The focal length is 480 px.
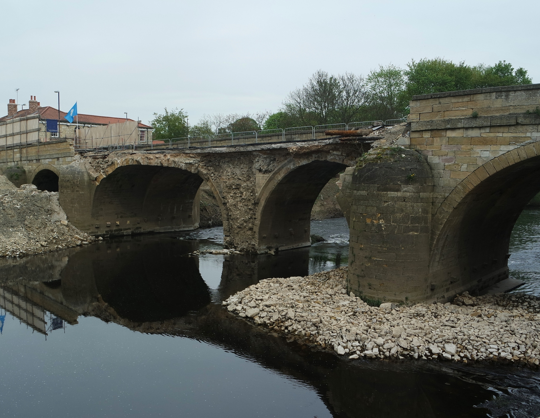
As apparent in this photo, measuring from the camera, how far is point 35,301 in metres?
14.9

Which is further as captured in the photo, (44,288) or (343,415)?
(44,288)

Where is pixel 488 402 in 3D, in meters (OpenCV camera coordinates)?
(3.84, 3.40, 8.33)

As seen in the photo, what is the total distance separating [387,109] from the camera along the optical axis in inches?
1355

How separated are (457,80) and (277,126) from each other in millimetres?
13467

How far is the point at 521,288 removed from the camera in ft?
48.9

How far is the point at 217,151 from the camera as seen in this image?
20.3 meters

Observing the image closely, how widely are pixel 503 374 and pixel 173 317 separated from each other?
822 centimetres

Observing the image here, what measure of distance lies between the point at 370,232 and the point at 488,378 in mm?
4191

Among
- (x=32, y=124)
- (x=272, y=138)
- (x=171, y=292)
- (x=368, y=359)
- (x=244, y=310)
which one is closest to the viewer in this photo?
(x=368, y=359)

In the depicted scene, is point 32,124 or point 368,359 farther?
point 32,124

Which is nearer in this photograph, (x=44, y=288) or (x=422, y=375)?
(x=422, y=375)

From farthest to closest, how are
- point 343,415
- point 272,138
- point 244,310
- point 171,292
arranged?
point 272,138 → point 171,292 → point 244,310 → point 343,415

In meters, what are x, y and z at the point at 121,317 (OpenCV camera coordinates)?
(-4.15, 3.04, 13.40)

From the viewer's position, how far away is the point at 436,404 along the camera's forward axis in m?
8.40

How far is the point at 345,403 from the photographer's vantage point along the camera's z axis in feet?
28.1

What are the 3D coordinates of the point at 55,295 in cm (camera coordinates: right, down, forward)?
(-696, 281, 1559)

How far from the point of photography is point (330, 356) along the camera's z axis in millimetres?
10250

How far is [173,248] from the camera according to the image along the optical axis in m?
23.3

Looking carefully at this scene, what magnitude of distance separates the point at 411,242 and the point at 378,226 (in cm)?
86

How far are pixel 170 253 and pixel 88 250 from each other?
13.3 feet

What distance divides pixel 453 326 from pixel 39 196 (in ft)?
70.3

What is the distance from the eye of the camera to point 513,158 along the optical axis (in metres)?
10.4
